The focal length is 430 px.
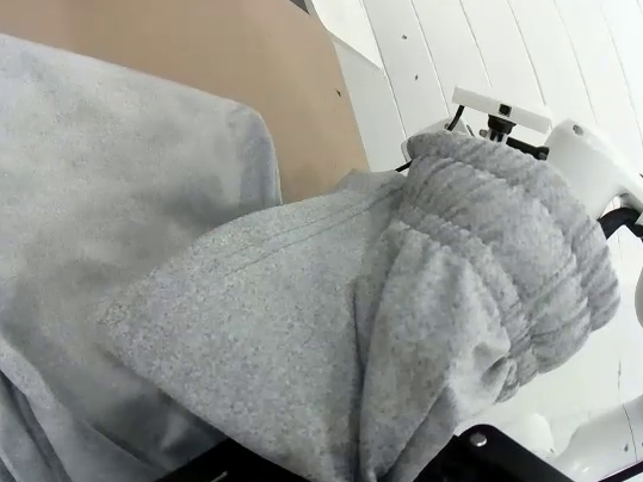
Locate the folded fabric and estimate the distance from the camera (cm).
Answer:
(66, 236), 18.7 cm

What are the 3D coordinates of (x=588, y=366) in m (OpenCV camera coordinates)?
(1.206, 0.569, 1.629)

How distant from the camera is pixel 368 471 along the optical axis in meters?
0.079

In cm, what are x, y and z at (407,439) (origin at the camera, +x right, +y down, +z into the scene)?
(1.8, 4.0, 8.1)

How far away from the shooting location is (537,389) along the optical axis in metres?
1.733

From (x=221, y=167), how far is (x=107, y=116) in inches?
4.41

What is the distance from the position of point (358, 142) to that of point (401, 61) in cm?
102.0

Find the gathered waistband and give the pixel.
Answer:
(519, 261)

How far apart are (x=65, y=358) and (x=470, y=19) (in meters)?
1.720

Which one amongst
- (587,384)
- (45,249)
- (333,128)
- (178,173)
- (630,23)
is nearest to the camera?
(45,249)

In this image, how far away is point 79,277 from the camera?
190mm

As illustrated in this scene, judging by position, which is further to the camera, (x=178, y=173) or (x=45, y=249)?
(x=178, y=173)

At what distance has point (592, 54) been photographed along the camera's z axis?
53.48 inches

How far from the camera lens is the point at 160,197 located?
25.8 cm

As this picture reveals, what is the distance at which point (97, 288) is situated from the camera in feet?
0.653

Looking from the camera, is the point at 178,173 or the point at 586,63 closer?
the point at 178,173

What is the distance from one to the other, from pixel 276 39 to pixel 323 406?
497mm

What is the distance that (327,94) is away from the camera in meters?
0.625

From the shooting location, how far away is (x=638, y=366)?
60.55 inches
